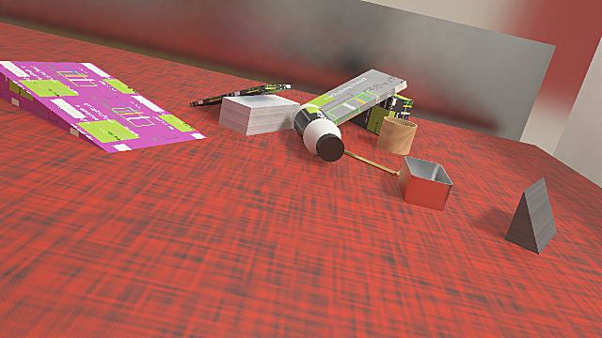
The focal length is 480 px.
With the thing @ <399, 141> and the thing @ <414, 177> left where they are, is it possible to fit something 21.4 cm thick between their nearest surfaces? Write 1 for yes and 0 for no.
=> 0
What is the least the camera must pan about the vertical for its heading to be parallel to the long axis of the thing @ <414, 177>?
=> 1°.
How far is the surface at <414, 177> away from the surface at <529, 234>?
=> 11.6 cm.
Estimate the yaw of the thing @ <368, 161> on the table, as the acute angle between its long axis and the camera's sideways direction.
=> 39°.
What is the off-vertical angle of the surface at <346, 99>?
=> 60°.
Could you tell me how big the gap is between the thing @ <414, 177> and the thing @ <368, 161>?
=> 0.9 cm.
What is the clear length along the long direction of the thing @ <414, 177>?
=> 7.1 cm.
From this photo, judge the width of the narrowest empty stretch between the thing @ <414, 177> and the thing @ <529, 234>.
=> 6.4 cm.
